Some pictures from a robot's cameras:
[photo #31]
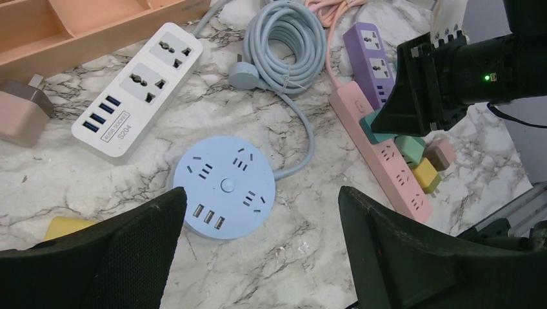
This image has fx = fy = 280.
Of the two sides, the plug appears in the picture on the left.
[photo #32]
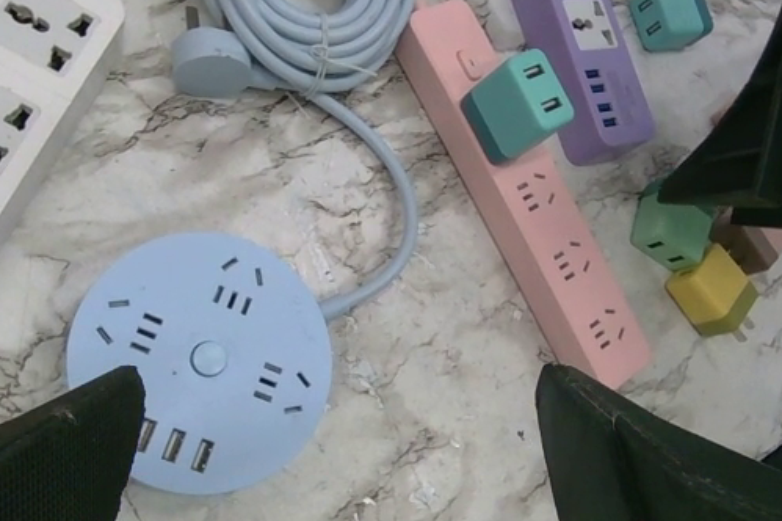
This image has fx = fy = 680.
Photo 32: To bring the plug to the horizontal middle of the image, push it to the left.
